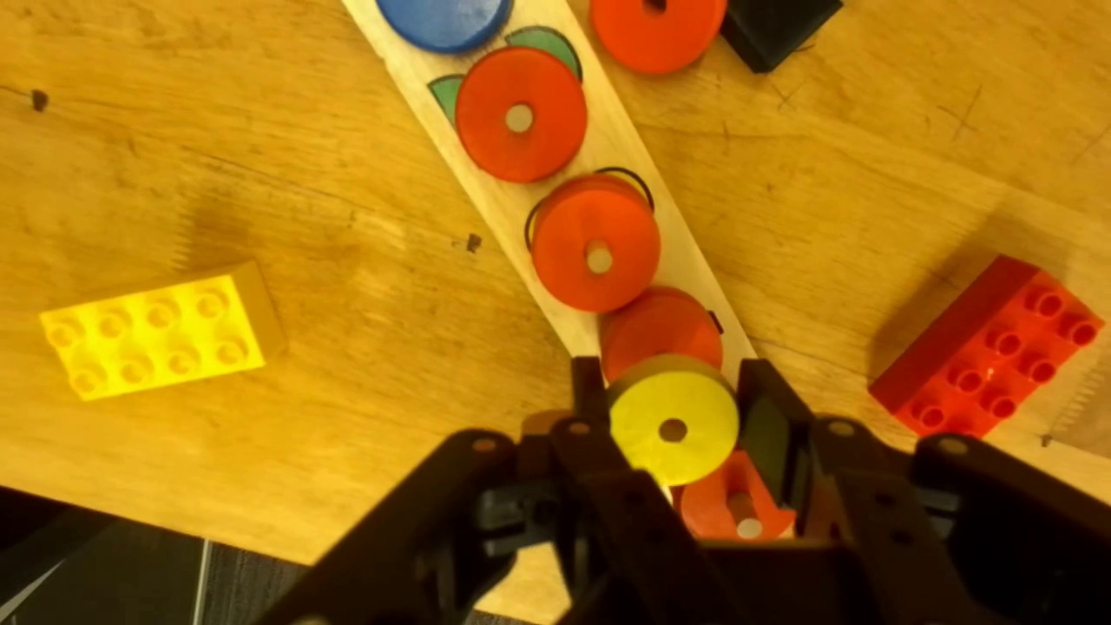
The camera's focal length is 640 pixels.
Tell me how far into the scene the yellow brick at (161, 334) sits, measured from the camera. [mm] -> 201
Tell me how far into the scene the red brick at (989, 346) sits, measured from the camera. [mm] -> 202
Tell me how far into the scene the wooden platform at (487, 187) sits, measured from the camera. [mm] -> 196
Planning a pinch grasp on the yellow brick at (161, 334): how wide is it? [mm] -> 31
